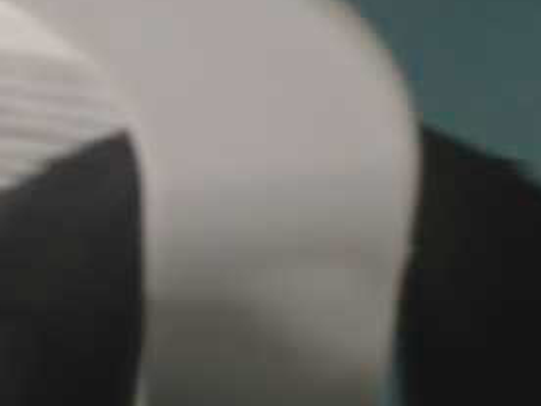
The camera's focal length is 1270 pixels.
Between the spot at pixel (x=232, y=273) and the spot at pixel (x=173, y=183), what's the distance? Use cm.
Straight line: 0.9 cm.

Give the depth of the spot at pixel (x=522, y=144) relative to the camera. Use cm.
Estimated at 21.1 cm.

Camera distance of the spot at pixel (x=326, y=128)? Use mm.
Somewhere near 83 mm.

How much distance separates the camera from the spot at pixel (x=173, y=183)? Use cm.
I'd estimate 8.7 cm.

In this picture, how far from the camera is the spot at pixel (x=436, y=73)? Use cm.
The camera is 20.5 cm from the spot at pixel (x=436, y=73).

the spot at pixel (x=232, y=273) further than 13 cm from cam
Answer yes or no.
No

